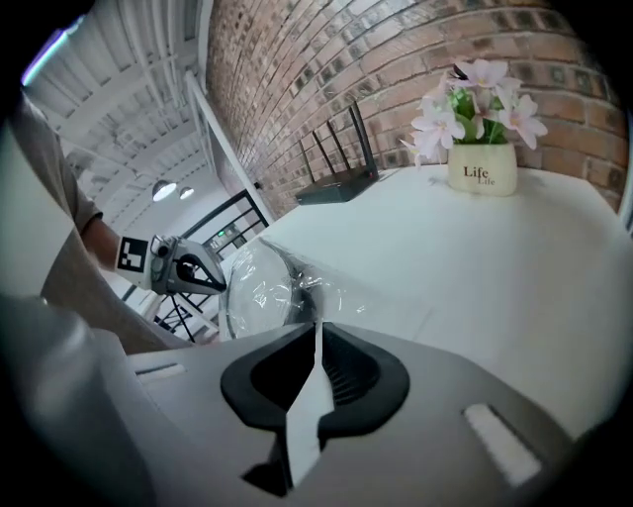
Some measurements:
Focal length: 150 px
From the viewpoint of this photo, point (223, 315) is 21.0 centimeters away.
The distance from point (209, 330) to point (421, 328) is 207.8 centimeters.
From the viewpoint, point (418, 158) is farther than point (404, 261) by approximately 6.8 centimeters.
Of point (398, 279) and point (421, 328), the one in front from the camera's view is point (421, 328).
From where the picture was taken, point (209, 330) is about 138.9 centimeters away.
